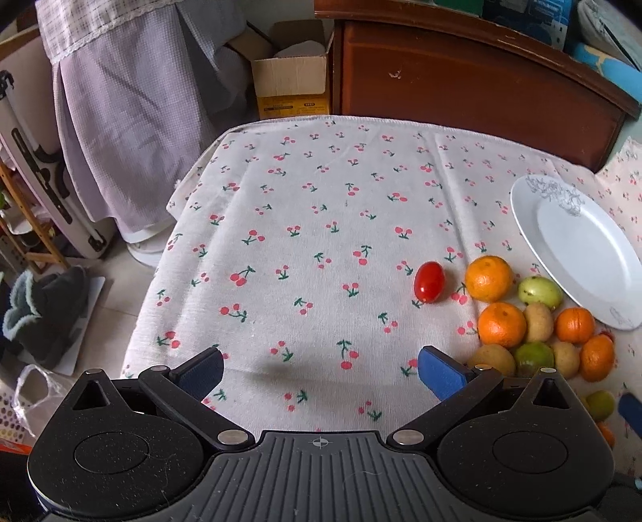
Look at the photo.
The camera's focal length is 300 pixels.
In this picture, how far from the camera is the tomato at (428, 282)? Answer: 18.6 cm
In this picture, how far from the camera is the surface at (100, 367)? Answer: 48.0 cm
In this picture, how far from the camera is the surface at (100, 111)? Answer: 33.1 cm
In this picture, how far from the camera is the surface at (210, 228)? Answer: 23.2 cm
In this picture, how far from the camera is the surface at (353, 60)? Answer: 28.4 cm
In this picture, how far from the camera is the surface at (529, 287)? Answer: 17.9 cm
